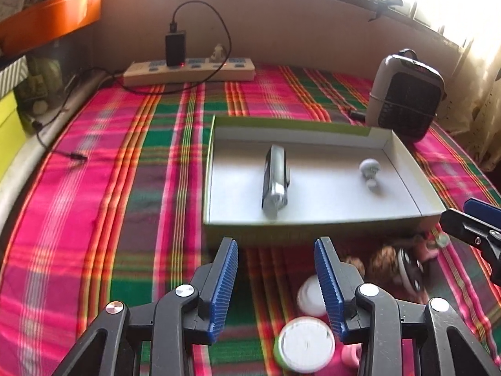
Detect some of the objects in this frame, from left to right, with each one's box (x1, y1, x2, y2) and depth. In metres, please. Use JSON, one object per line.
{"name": "white power strip", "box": [123, 57, 255, 87], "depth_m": 0.388}
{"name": "black power adapter", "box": [165, 22, 186, 67], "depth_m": 0.357}
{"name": "shallow white box", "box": [203, 117, 445, 246], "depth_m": 0.248}
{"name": "pink plastic object", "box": [341, 344, 362, 369], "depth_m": 0.129}
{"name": "small white bulb", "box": [359, 158, 380, 188], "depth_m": 0.263}
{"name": "gray portable speaker", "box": [366, 50, 444, 141], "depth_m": 0.303}
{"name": "pink plastic object", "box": [414, 235, 439, 264], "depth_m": 0.192}

